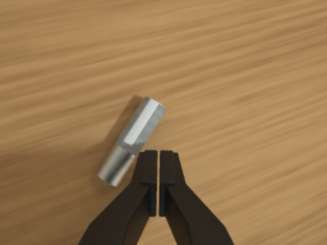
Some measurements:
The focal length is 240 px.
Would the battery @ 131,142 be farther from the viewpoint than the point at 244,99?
no
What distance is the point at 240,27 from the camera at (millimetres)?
The point at 240,27 sits about 155 millimetres away.
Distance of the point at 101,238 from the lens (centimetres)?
Around 7.0 centimetres.
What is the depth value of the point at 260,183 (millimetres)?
It's 161 millimetres away.
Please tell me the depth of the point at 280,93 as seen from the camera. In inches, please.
Approximately 6.5 inches.
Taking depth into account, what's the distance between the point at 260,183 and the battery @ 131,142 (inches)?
They're about 3.8 inches apart.
